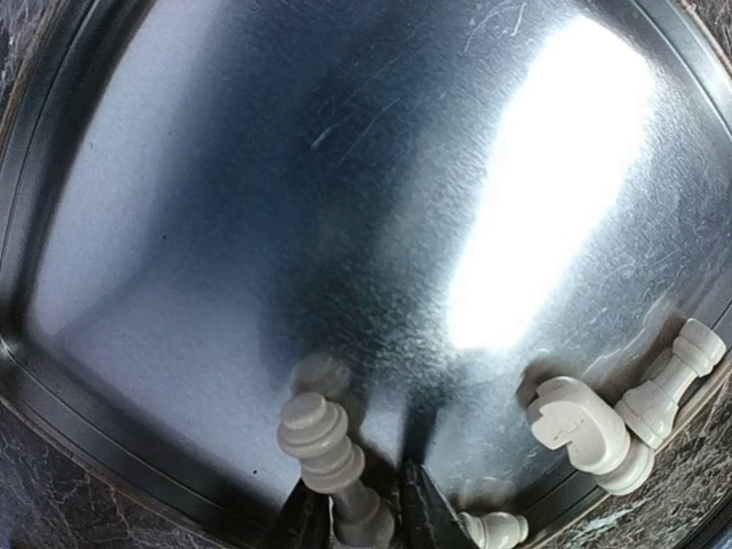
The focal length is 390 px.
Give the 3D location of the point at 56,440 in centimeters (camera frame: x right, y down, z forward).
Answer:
(-10.3, 5.7, 10.0)

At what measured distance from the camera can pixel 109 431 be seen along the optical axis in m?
0.094

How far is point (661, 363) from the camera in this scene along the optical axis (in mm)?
77

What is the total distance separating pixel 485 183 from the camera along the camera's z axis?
6.7cm

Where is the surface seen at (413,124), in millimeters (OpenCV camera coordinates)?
(10, -26, 64)

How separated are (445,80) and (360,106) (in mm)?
16

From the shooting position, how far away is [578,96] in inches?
2.38

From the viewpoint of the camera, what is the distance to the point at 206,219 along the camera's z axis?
0.234 ft

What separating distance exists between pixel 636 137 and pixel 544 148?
2.2cm

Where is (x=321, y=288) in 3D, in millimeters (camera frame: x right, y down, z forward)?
(-7, 2, 75)

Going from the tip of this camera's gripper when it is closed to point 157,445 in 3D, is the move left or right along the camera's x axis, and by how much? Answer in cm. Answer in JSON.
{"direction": "left", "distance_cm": 5.9}

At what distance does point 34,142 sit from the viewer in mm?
66

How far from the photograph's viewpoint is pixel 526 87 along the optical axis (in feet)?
0.199

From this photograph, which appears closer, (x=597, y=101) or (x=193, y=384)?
(x=597, y=101)

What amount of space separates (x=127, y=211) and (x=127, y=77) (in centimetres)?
2.7

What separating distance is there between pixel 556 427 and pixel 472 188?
55 millimetres

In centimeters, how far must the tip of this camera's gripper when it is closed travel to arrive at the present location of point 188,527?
7.2

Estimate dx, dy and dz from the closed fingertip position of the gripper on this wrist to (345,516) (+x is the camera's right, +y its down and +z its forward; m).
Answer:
(-0.005, 0.001, -0.014)

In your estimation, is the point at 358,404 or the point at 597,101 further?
the point at 358,404

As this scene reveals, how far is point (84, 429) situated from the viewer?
9.5cm

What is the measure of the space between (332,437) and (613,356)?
6.8 centimetres

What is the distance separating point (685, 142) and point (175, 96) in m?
0.106

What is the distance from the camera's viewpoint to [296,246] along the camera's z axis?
0.073m

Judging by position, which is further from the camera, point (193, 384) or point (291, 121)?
point (193, 384)

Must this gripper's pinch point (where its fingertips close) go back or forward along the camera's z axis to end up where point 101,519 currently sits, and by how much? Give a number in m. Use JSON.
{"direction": "forward", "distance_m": 0.023}
